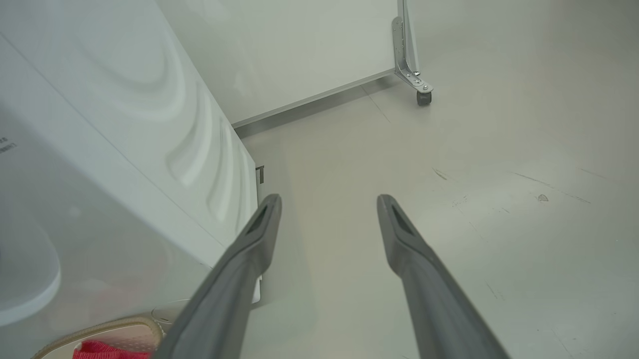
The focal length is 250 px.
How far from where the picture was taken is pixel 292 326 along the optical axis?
1.485 feet

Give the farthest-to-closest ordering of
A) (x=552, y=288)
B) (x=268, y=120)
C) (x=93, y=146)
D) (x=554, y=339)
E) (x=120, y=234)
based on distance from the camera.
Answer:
(x=268, y=120), (x=552, y=288), (x=554, y=339), (x=120, y=234), (x=93, y=146)

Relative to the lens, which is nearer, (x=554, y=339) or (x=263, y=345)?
(x=554, y=339)

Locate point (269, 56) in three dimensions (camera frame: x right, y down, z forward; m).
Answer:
(-0.153, -0.431, 0.738)

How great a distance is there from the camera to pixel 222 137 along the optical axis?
1.923ft

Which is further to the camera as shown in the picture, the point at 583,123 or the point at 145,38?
the point at 583,123

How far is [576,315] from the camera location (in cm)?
34.7

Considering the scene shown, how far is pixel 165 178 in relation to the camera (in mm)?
315

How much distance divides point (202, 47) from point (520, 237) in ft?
2.948

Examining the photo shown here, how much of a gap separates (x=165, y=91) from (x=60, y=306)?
35.6cm

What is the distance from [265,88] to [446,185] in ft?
2.041

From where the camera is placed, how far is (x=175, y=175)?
33.9 centimetres

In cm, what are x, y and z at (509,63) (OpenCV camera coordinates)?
(66.5, -47.0, 82.6)

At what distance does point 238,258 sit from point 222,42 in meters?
0.804

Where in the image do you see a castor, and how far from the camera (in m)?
[424,98], 0.772 m

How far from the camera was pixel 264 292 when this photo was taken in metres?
0.514

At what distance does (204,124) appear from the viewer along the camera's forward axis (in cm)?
50.7

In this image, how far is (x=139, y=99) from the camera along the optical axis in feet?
1.041
